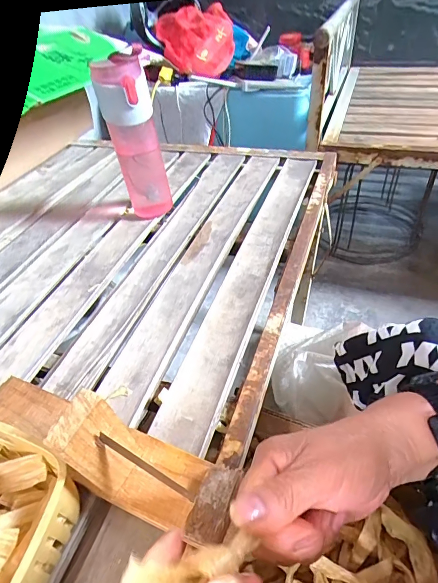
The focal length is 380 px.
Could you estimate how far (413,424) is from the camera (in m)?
0.243

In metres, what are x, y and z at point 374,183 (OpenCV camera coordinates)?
(0.603, -0.415, 1.505)

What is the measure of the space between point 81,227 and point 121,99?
8.44 inches

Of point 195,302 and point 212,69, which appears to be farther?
point 212,69

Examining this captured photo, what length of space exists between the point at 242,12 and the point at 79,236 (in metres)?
1.009

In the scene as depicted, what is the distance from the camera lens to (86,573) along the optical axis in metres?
0.280

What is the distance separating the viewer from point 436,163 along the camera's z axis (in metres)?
0.871

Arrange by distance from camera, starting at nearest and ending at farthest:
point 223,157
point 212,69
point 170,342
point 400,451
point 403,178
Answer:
point 400,451 → point 170,342 → point 223,157 → point 212,69 → point 403,178

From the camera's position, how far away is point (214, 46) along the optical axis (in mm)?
1151

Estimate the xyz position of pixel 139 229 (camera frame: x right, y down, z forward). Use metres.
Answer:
(-0.129, -0.099, 0.623)

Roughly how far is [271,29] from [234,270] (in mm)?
998

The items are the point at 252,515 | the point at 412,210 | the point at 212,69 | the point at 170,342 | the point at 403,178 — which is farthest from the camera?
the point at 403,178

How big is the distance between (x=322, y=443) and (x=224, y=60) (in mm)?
1214

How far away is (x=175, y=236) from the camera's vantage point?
59.5 cm

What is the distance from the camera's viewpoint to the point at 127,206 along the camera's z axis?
666mm

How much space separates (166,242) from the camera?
584mm

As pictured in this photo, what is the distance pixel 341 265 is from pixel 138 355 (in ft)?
2.848

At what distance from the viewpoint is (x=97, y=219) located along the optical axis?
652 mm

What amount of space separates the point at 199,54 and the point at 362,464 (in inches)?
48.91

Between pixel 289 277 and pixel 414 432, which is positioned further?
pixel 289 277

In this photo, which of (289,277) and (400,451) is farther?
(289,277)

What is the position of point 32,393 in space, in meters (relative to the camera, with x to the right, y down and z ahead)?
(-0.185, 0.102, 0.374)

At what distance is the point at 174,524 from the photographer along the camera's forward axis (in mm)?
281
